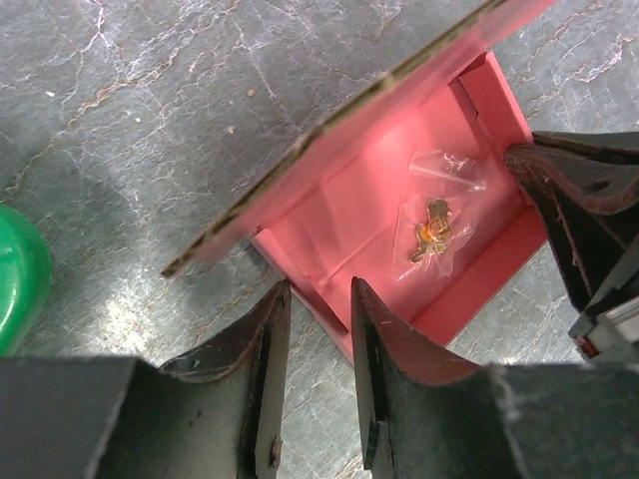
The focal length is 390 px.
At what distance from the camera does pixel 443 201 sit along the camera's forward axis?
18.6cm

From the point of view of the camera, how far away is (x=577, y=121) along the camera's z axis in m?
0.211

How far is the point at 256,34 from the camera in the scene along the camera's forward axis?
0.159m

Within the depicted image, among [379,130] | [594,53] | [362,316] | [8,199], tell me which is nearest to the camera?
[362,316]

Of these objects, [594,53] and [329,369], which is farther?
[594,53]

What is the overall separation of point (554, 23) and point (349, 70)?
0.403ft

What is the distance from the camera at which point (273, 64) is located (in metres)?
0.161

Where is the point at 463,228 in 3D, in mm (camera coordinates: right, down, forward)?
(67, -6, 190)

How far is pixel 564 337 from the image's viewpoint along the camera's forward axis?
0.693 ft

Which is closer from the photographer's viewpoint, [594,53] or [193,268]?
[193,268]

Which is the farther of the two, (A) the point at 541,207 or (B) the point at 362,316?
(A) the point at 541,207

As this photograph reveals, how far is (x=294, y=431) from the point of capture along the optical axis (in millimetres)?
167

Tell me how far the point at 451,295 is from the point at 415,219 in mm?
41

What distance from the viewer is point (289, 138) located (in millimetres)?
164

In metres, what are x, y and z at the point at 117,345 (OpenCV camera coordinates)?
(-0.078, 0.040, 0.146)

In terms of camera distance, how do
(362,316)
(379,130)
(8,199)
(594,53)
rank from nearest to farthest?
(362,316) < (8,199) < (379,130) < (594,53)

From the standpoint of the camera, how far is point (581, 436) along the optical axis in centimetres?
3.2

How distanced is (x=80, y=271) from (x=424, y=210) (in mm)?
144

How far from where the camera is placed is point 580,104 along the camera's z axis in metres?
0.212

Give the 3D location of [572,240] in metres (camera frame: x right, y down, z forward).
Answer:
(0.091, 0.000, 0.143)

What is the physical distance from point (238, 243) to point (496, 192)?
12.9cm

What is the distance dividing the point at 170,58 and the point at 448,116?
0.405 feet

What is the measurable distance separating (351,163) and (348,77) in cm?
3.8
